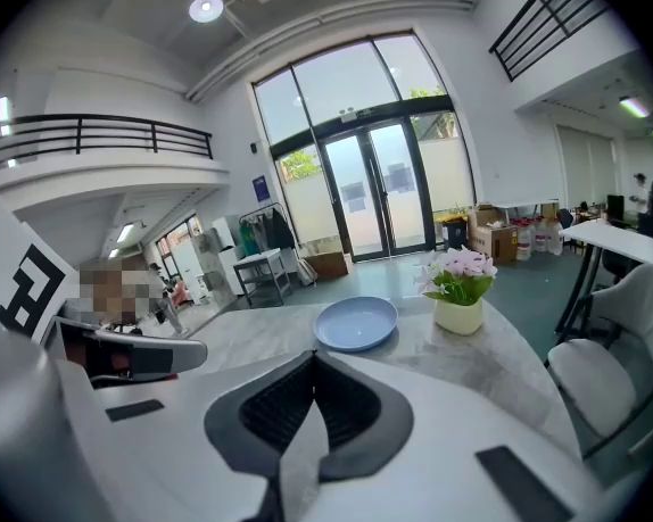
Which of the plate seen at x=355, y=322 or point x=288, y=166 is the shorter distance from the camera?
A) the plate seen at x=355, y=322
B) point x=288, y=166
A)
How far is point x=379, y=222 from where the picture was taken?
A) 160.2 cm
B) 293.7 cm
B)
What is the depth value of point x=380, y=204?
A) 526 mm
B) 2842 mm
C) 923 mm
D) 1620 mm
B)
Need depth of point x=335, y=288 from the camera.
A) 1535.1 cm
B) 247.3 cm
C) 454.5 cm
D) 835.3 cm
B)
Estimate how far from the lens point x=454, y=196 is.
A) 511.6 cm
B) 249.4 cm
B)
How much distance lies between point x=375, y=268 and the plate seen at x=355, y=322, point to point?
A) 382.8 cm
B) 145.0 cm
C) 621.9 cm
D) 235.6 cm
D)
